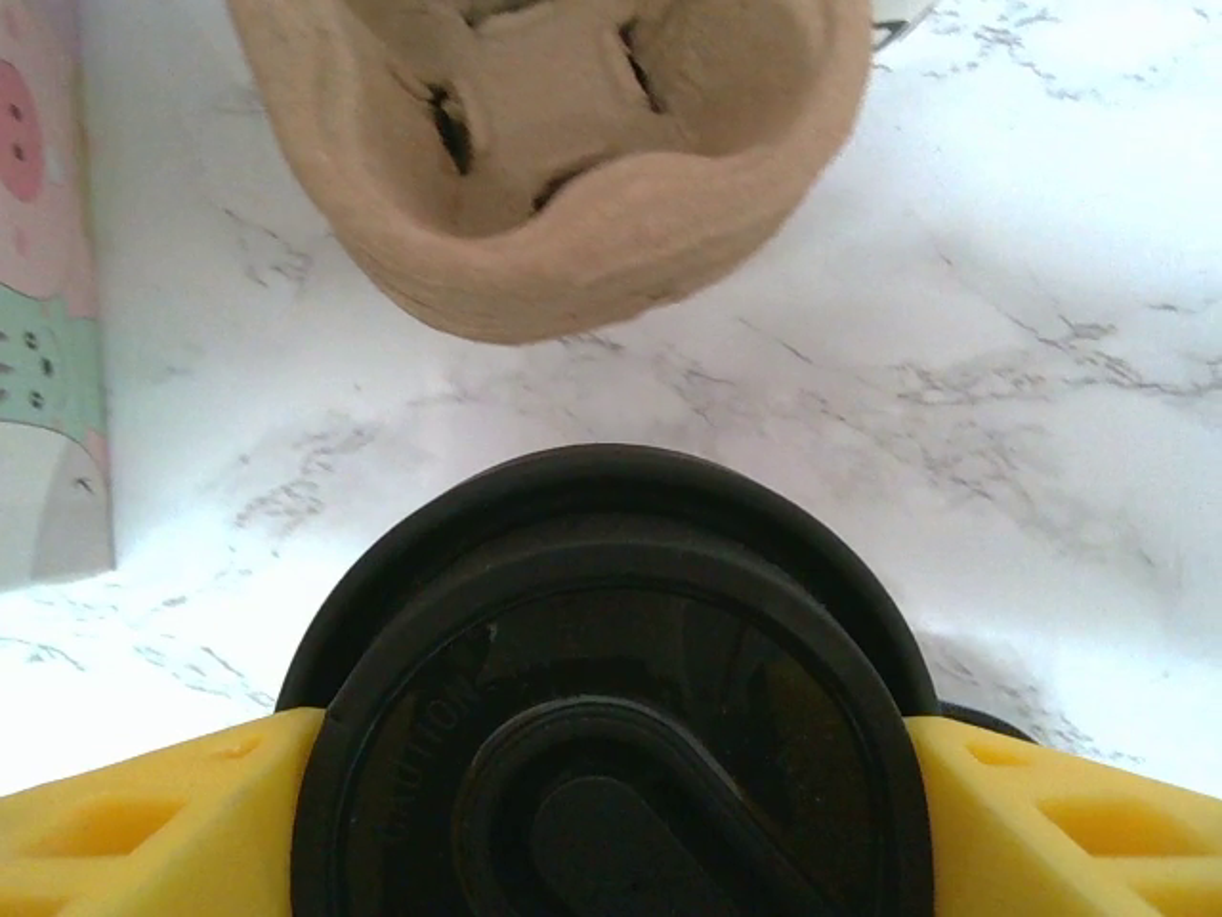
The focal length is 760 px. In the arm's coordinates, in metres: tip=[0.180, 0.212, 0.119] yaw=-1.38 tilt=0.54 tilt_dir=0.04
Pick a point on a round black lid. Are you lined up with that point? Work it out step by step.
Round black lid: pixel (611, 726)
Spot straight below the gripper: (614, 750)
Error right in the picture ≈ -0.002 m
Error up in the picture ≈ 0.006 m
Picture right, in the arm's axes = (cos(yaw), sin(yaw)) = (cos(-1.38), sin(-1.38)) = (0.190, -0.982)
Picture up, in the arm's axes = (-sin(yaw), cos(yaw)) = (0.982, 0.190)
Move = error right * picture right + error up * picture up = -0.002 * (0.190, -0.982) + 0.006 * (0.982, 0.190) = (0.006, 0.003) m
New position = tip + move = (0.180, 0.212) + (0.006, 0.003) = (0.186, 0.215) m
Length of the move = sqrt(0.006^2 + 0.003^2) = 0.007 m
Lined up (within 0.02 m)? 0.007 < 0.02, so yes
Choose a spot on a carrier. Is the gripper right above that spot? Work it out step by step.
Carrier: pixel (554, 153)
Spot straight below the gripper: (614, 750)
Error right in the picture ≈ -0.008 m
Error up in the picture ≈ 0.111 m
Picture right, in the arm's axes = (cos(yaw), sin(yaw)) = (cos(-1.38), sin(-1.38)) = (0.190, -0.982)
Picture up, in the arm's axes = (-sin(yaw), cos(yaw)) = (0.982, 0.190)
Move = error right * picture right + error up * picture up = -0.008 * (0.190, -0.982) + 0.111 * (0.982, 0.190) = (0.107, 0.029) m
New position = tip + move = (0.180, 0.212) + (0.107, 0.029) = (0.287, 0.241) m
Length of the move = sqrt(0.107^2 + 0.029^2) = 0.111 m
Lined up (within 0.02 m)? 0.111 >= 0.02, so no
